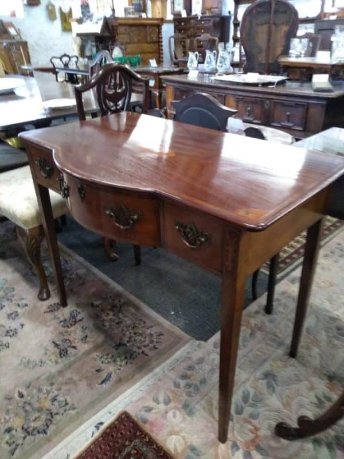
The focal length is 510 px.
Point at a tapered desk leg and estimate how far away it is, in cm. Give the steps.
Location: (230, 330)
Endpoints: (222, 442), (237, 237)
Size in pixels = sqrt((237 - 222)^2 + (442 - 237)^2) = 206 px
True size ≈ 62.1 cm
Distance = focal length * true size / size in pixels = 510 * 62.1 / 206 = 153.7 cm
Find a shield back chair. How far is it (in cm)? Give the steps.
Location: (114, 102)
Endpoints: (112, 62), (117, 259)
Size in pixels = sqrt((117 - 112)^2 + (259 - 62)^2) = 197 px
True size ≈ 91.9 cm
Distance = focal length * true size / size in pixels = 510 * 91.9 / 197 = 237.9 cm
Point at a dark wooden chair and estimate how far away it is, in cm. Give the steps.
Location: (218, 121)
Endpoints: (199, 92), (272, 309)
Size in pixels = sqrt((272 - 199)^2 + (309 - 92)^2) = 229 px
True size ≈ 97.8 cm
Distance = focal length * true size / size in pixels = 510 * 97.8 / 229 = 217.8 cm
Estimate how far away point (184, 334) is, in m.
2.14
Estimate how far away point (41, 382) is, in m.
1.96
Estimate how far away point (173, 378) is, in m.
1.96
